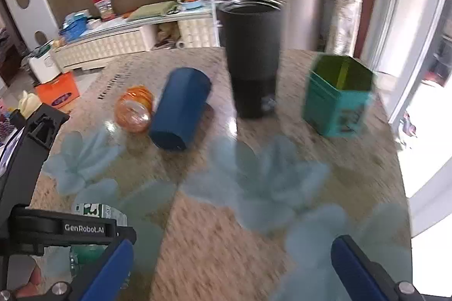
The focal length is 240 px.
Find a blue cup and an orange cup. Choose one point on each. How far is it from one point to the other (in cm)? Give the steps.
Blue cup: pixel (179, 108), depth ≈ 30.7 cm
Orange cup: pixel (132, 108), depth ≈ 33.0 cm
Gap across the image ≈ 8.2 cm
Depth gap = 33.0 - 30.7 = 2.3 cm
Straight-line distance = √(gap across the image² + depth gap²) = √(8.2² + 2.3²) = 8.5 cm
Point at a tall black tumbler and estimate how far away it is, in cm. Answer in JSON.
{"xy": [252, 53], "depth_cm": 24.9}
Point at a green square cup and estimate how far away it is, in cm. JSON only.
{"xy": [339, 97], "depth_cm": 26.3}
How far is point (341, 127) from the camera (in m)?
0.311
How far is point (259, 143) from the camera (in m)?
0.336
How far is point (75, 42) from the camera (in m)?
1.581
